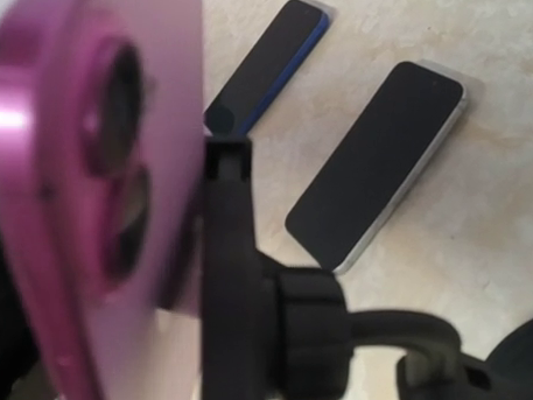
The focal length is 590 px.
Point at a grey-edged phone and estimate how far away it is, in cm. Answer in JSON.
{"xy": [401, 128], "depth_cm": 37.0}
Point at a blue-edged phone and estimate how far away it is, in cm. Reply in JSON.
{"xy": [300, 23], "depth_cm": 51.4}
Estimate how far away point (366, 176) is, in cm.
37.5
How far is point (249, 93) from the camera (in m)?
0.527
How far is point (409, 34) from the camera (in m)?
0.416
